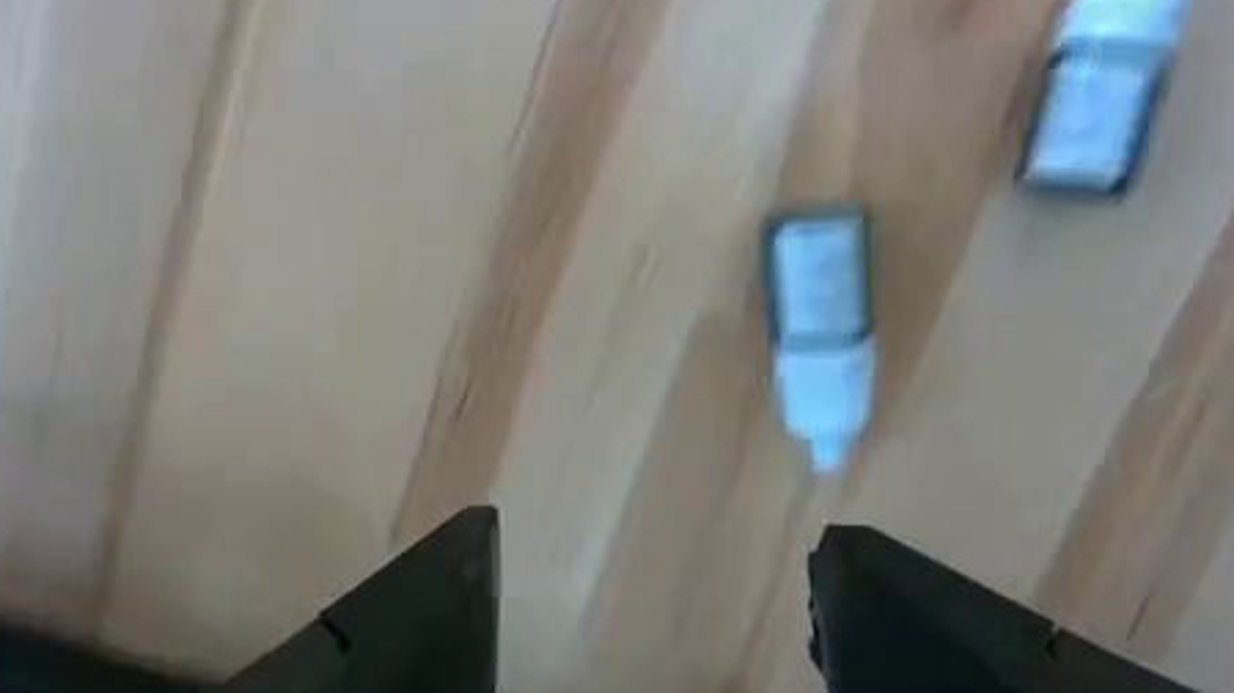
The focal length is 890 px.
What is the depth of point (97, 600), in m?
0.198
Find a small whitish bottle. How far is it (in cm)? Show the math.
Pixel: (1122, 20)
Edges: (1062, 27), (1172, 62)
Apparent size = √((1172 - 1062)² + (62 - 27)²) = 115 px
Actual size ≈ 1.8 cm
Distance = focal length × actual size / apparent size = 890 × 1.8 / 115 = 13.9 cm
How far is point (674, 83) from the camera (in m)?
0.164
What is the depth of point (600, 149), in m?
0.168
